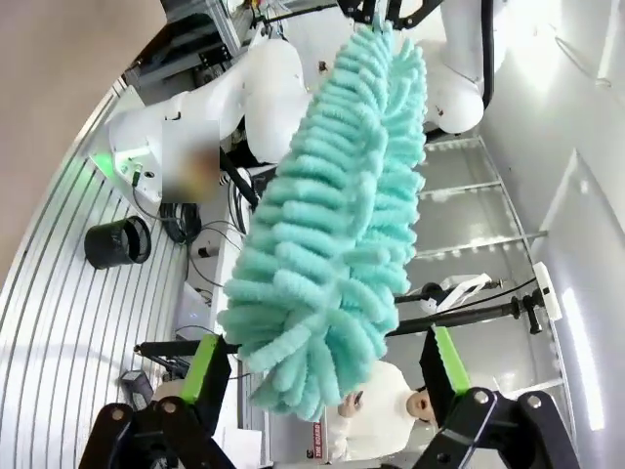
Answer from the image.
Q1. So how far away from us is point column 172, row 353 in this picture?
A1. 469 millimetres

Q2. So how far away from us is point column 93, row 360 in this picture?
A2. 490 millimetres

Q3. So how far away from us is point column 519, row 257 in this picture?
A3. 2447 millimetres

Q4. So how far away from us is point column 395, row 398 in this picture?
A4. 1317 millimetres

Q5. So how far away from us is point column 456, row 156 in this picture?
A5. 2917 millimetres

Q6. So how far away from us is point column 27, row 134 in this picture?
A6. 286 millimetres

